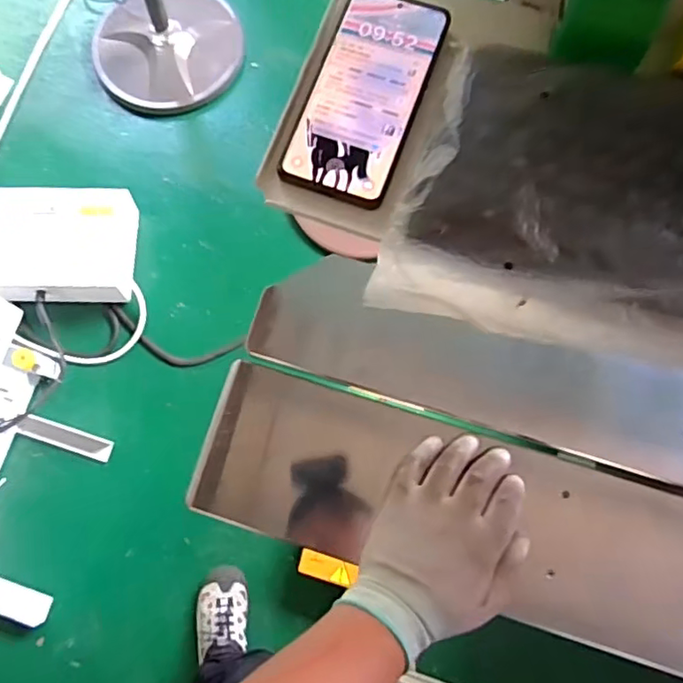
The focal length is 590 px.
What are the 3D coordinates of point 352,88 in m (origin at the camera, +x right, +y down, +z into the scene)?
(0.006, -0.183, 0.420)

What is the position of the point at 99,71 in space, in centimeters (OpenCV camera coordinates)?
(-73.6, -81.9, 169.1)

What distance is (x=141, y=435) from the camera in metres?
1.489

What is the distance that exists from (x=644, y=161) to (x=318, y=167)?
210 millimetres

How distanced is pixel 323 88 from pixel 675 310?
0.271 m

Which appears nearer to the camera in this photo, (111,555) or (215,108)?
(111,555)

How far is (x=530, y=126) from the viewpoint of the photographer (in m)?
0.394

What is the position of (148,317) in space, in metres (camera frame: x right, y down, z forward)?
(-0.525, -0.069, 1.542)

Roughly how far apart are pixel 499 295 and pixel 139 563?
4.406 ft

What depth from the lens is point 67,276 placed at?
1.457m

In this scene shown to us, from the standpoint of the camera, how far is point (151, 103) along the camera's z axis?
5.623 ft

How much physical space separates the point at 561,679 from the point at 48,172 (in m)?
1.879

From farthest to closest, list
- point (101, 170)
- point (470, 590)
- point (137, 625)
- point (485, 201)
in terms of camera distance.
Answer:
point (101, 170) > point (137, 625) > point (470, 590) > point (485, 201)

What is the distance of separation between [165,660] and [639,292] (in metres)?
1.397

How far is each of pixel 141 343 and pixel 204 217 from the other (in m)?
0.399

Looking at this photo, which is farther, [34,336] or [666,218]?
[34,336]

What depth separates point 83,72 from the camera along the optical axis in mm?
1723

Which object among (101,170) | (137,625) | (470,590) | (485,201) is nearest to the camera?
(485,201)

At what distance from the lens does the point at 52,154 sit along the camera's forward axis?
1674mm

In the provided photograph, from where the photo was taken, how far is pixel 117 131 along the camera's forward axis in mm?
1696

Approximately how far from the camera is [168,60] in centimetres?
169.0

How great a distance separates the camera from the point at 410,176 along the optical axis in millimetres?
399

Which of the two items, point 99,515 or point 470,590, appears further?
point 99,515
